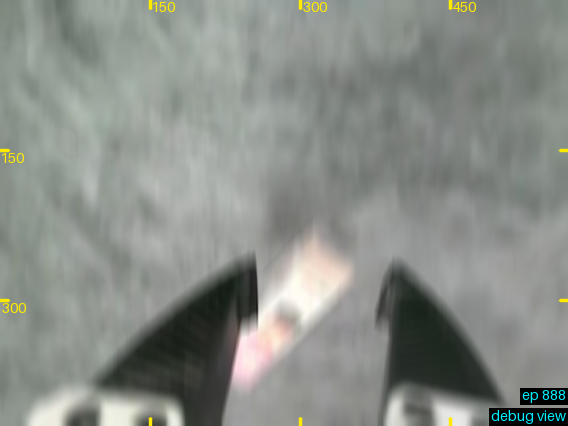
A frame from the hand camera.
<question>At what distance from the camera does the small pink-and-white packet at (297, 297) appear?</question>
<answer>4.9 in</answer>
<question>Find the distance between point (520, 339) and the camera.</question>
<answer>5.6 in</answer>
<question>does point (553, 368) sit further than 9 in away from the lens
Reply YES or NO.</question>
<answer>NO</answer>
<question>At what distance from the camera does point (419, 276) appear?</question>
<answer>5.3 in</answer>
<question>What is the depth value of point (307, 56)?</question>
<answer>4.3 in</answer>
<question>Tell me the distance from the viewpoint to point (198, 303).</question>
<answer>4.2 in</answer>
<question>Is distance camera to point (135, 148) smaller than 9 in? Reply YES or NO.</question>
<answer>YES</answer>
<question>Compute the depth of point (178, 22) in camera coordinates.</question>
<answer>4.2 in</answer>
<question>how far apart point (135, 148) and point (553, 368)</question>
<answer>6.5 in</answer>
